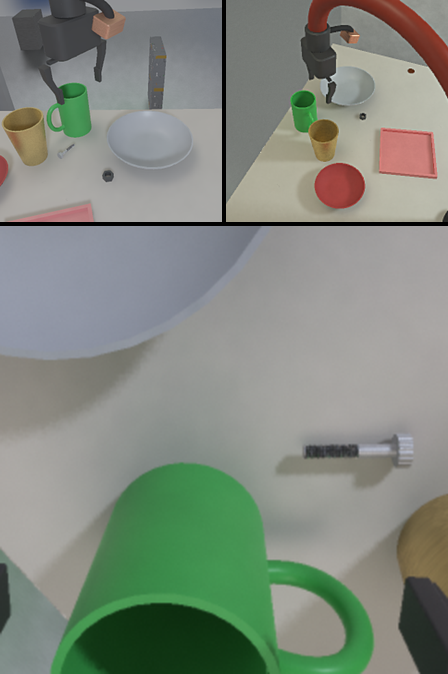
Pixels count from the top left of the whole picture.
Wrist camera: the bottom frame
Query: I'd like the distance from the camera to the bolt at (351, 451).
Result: I'd say 26.7 centimeters.
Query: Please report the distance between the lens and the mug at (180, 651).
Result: It's about 26.1 centimeters away.
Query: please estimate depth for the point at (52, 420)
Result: Maybe 27.3 centimeters.
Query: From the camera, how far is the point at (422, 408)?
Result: I'd say 27.1 centimeters.
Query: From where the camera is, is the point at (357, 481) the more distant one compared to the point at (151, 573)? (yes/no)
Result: Yes.
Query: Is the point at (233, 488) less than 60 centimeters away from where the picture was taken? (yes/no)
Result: Yes.
